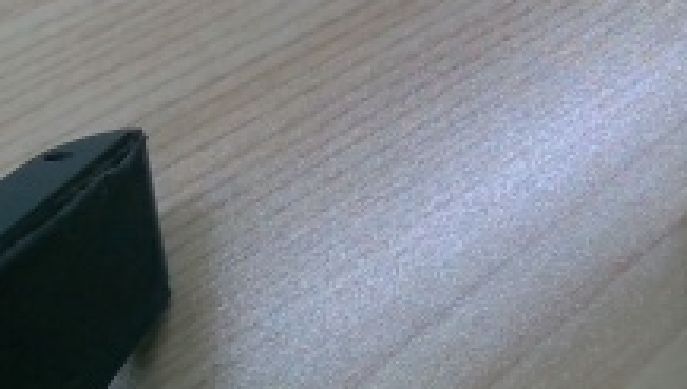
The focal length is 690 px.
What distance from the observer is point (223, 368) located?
9.6cm

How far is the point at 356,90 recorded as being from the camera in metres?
0.11

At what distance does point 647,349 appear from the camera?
89 mm

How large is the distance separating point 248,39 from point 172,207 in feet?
0.10

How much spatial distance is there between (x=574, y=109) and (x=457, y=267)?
0.03 metres

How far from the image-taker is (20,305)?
67 millimetres

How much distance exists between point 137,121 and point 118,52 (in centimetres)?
1.4

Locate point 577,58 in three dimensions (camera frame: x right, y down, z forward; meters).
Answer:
(0.038, -0.022, 0.106)

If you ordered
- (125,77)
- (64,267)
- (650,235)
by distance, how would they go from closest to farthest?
(64,267), (650,235), (125,77)

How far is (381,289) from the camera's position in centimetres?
9.7

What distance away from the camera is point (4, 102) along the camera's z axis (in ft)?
0.38

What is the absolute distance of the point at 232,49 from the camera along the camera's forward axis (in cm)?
11.4

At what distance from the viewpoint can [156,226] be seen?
8.8cm

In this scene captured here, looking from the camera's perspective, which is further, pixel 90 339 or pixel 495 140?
pixel 495 140

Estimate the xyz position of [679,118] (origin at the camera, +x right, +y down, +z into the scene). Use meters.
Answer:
(0.052, -0.012, 0.100)

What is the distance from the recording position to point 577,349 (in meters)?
0.09

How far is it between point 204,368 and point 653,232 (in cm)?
6.5

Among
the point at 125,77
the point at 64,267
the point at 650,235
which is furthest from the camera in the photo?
the point at 125,77

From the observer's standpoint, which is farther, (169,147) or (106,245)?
(169,147)

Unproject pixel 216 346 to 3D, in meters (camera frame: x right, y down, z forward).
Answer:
(-0.016, 0.020, 0.097)

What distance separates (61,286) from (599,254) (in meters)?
0.07

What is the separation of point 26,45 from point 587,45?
91 millimetres
